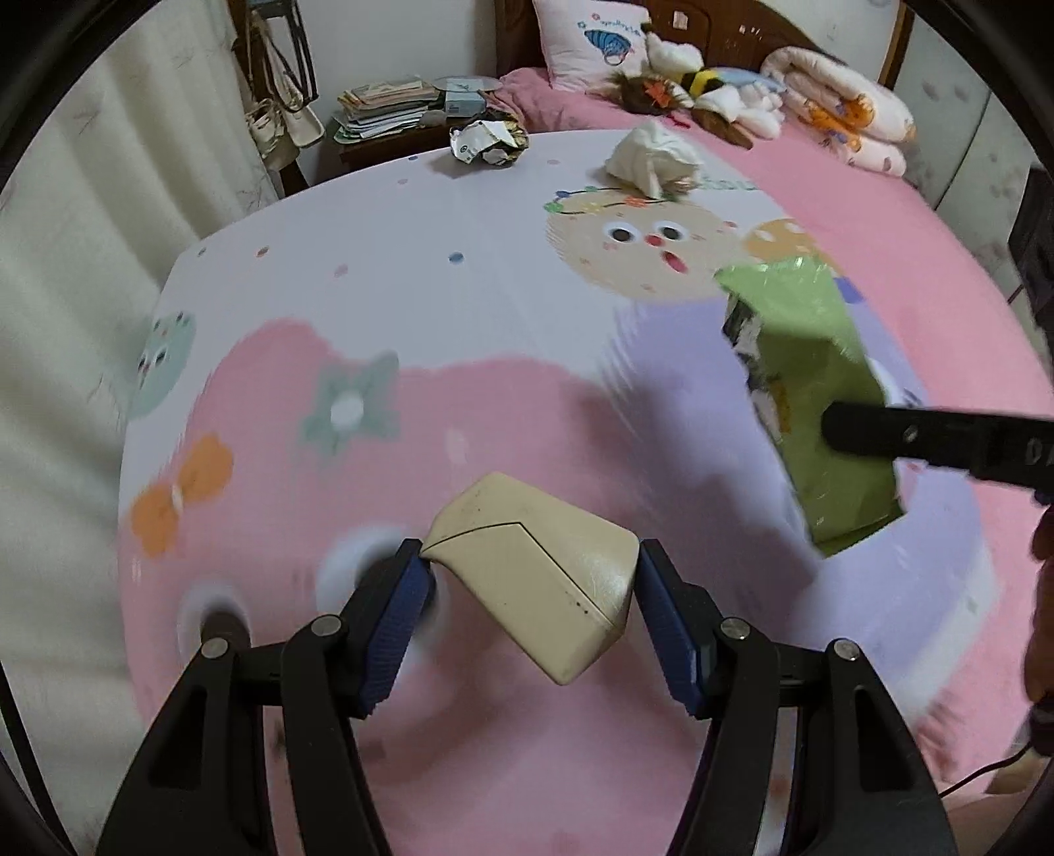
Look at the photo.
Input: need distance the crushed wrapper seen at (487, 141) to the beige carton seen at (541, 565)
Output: 35.8 cm
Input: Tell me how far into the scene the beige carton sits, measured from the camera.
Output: 10.3 cm
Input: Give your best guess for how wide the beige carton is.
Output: 3.8 cm
